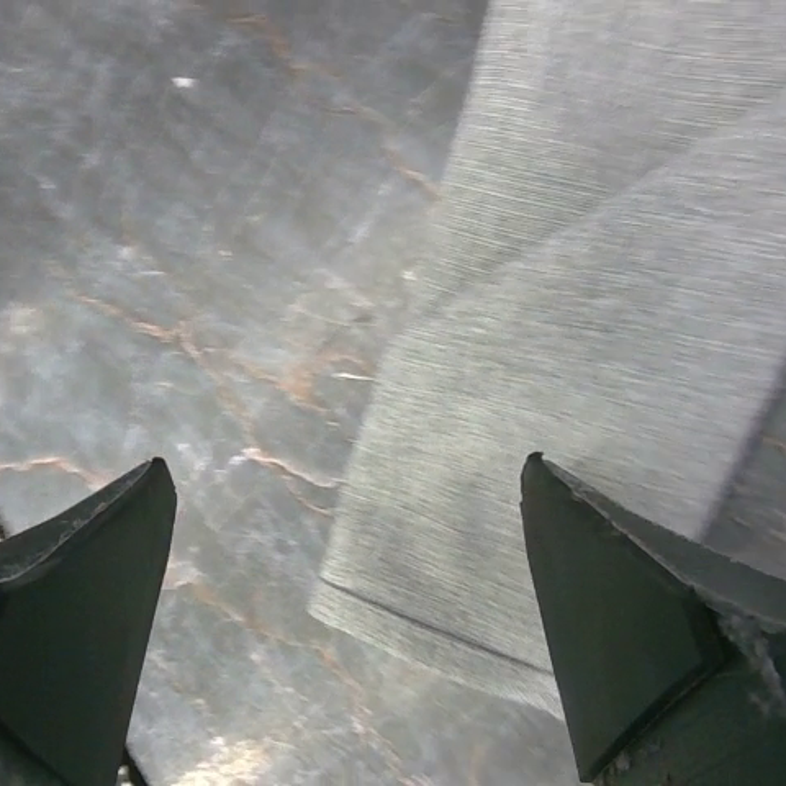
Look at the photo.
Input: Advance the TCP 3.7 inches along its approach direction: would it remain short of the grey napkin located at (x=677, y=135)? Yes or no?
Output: no
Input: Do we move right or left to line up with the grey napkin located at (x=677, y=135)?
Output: right
